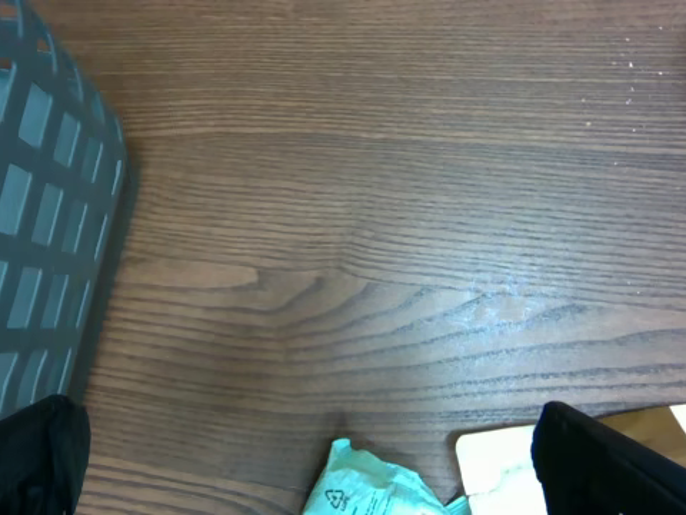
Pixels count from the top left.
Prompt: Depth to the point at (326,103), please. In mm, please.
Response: Approximately 296 millimeters.

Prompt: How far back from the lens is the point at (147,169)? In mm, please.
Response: Approximately 294 millimeters.

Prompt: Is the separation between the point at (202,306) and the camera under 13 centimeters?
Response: No.

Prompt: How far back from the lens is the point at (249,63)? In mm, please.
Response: Approximately 304 millimeters.

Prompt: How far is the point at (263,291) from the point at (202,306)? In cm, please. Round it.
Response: Approximately 4 centimeters.

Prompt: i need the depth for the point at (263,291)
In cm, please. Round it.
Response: Approximately 28 centimeters.

